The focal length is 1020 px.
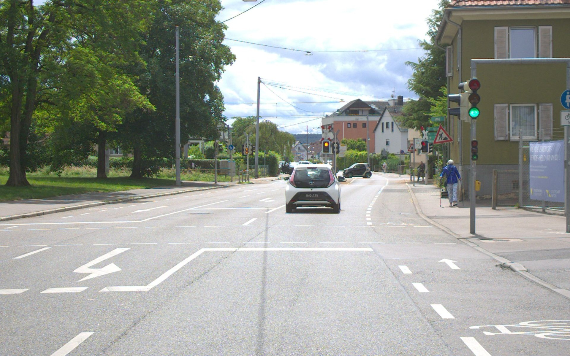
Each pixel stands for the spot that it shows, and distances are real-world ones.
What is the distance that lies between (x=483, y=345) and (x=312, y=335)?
154 cm

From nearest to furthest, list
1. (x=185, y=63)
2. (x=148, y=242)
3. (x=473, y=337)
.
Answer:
(x=473, y=337) < (x=148, y=242) < (x=185, y=63)

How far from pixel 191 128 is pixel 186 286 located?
2212 inches

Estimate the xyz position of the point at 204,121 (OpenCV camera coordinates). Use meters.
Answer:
(-5.13, -3.43, 66.78)

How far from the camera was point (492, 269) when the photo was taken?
1490cm

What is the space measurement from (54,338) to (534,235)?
46.8 feet

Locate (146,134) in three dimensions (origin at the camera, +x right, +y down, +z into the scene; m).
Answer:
(-9.09, -2.64, 67.76)

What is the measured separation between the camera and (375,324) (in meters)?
9.87

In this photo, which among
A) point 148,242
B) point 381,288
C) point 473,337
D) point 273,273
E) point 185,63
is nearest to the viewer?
point 473,337

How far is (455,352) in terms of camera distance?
8.40 m

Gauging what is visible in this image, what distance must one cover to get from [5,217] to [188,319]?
22.4 m

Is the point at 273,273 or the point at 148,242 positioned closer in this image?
the point at 273,273

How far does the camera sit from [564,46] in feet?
118

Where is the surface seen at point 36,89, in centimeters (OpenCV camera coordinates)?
(-1088, -373, 4489)

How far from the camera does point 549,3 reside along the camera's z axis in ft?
118

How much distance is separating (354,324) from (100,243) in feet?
38.5

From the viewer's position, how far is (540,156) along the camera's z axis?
1154 inches

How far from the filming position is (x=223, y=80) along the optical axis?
2708 inches

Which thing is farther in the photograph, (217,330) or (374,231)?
(374,231)

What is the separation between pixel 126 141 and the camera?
66.9 meters

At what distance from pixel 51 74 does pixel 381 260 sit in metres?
35.7

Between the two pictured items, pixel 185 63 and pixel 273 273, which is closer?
pixel 273 273

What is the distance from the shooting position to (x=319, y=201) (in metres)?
29.9
